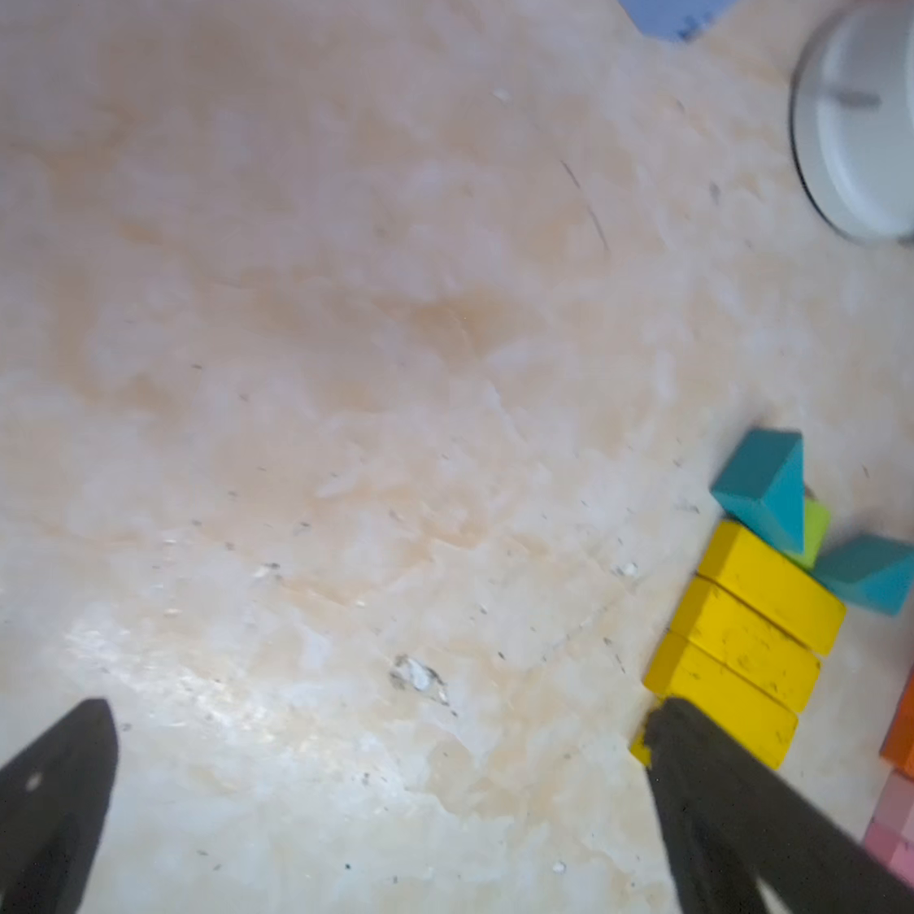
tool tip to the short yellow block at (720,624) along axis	141 millimeters
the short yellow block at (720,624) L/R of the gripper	Right
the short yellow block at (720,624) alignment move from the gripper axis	Right: 172 millimeters, down: 122 millimeters
